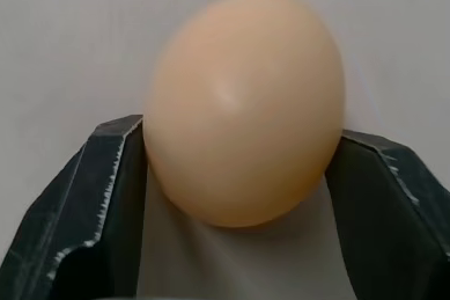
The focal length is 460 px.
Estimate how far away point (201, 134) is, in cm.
7.9
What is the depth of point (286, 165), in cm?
7.9
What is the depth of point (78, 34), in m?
0.114
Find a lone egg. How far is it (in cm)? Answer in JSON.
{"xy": [243, 107], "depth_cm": 7.8}
